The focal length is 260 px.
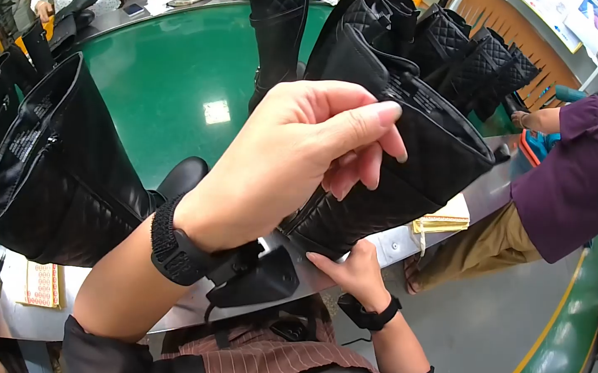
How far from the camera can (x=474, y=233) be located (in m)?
0.78

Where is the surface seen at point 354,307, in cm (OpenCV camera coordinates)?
(8.8, 19.0, 36.5)

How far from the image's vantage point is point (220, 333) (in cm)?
38.8

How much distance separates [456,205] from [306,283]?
1.291 feet

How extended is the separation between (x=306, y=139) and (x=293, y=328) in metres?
0.43

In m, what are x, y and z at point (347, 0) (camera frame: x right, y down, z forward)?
(0.083, -0.316, 0.343)

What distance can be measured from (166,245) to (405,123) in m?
0.16

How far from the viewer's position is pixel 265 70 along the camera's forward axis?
41.2 cm

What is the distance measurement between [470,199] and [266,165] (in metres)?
1.59

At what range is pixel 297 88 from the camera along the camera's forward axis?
0.13 metres

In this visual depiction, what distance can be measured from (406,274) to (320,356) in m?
1.19

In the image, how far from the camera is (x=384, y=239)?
48.9 cm

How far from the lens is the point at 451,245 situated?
93.7cm

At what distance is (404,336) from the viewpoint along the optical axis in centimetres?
31.3

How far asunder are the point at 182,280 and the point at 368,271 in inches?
10.89

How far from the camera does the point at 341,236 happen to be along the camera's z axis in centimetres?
31.7

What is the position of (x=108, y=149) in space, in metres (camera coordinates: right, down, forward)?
(-0.178, -0.038, 0.189)

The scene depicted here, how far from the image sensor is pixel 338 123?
0.394ft
